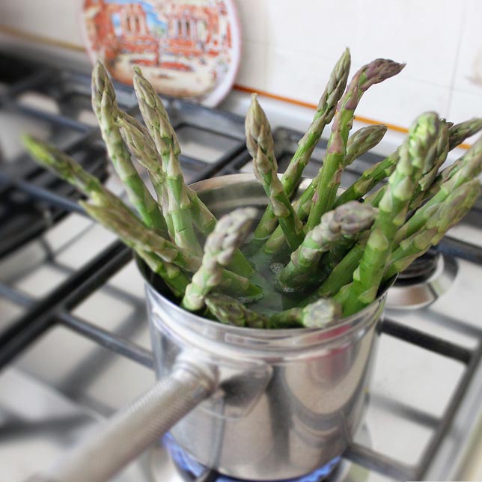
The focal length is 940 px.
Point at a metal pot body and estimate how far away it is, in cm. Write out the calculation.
Pixel: (267, 376)
Edges: (196, 187), (313, 470)
Apparent span = √((313 − 196)² + (470 − 187)²) = 306 px
Physical span ≈ 18.2 cm
Distance = focal length × physical span ÷ apparent span = 940 × 18.2 ÷ 306 = 55.9 cm
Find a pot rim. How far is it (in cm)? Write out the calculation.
Pixel: (253, 329)
Edges: (145, 284), (377, 307)
Apparent span = √((377 − 145)² + (307 − 284)²) = 233 px
Physical span ≈ 13.0 cm
Distance = focal length × physical span ÷ apparent span = 940 × 13.0 ÷ 233 = 52.4 cm
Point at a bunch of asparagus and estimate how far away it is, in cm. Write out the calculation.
Pixel: (292, 230)
Edges: (84, 208), (475, 196)
Apparent span = √((475 − 84)² + (208 − 196)²) = 391 px
Physical span ≈ 22.9 cm
Distance = focal length × physical span ÷ apparent span = 940 × 22.9 ÷ 391 = 55.1 cm
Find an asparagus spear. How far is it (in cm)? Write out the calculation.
Pixel: (172, 161)
Edges: (134, 67), (244, 276)
Apparent span = √((244 − 134)² + (276 − 67)²) = 236 px
Physical span ≈ 14.2 cm
Distance = focal length × physical span ÷ apparent span = 940 × 14.2 ÷ 236 = 56.6 cm
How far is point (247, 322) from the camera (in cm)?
53.0
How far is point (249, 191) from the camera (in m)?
0.613
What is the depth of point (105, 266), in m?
0.731
